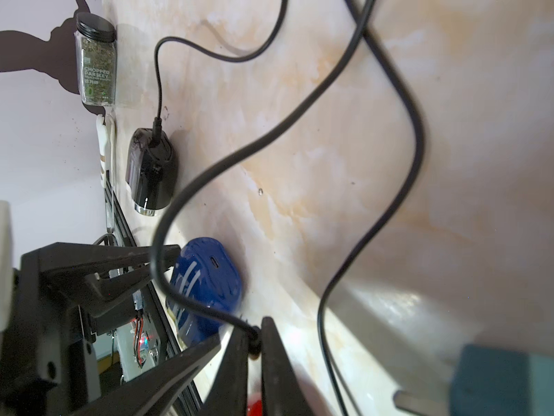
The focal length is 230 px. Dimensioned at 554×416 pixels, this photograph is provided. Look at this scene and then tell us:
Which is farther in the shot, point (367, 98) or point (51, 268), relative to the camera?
point (51, 268)

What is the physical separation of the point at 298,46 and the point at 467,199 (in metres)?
0.080

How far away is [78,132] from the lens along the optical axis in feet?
1.444

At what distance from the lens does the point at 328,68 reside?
9.1 cm

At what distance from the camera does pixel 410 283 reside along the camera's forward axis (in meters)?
0.083

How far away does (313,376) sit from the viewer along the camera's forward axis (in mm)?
120

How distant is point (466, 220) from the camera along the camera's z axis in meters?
0.070

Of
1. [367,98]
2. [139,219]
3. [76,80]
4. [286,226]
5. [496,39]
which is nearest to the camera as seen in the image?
[496,39]

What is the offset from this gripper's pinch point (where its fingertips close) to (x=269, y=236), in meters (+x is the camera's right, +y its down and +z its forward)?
(0.005, -0.033, 0.032)

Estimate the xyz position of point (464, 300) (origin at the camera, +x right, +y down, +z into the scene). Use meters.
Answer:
(0.053, 0.024, 0.073)

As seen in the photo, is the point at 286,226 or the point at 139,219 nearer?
the point at 286,226

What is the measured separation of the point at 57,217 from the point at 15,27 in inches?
13.62

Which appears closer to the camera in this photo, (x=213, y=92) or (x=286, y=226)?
(x=286, y=226)

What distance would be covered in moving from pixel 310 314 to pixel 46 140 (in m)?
0.581

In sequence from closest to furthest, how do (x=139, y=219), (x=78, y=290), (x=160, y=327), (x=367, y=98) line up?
(x=367, y=98) → (x=78, y=290) → (x=160, y=327) → (x=139, y=219)

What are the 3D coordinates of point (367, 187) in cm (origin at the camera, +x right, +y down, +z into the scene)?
(3.2, -0.7, 8.7)

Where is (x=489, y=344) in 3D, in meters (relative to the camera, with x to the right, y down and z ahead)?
(0.057, 0.034, 0.071)

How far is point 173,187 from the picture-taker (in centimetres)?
20.8

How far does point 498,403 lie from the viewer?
0.052 m

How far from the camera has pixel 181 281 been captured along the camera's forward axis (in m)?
0.145

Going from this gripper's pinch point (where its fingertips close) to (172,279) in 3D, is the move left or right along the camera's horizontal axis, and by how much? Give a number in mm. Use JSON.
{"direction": "left", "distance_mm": 62}

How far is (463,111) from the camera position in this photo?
67mm

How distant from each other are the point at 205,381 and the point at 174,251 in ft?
0.443

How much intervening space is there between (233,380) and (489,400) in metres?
0.056

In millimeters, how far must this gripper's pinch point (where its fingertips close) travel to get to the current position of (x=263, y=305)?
46

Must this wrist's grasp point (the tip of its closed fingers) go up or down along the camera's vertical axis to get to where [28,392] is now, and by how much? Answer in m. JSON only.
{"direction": "down", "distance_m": 0.031}

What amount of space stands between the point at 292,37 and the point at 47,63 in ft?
1.693
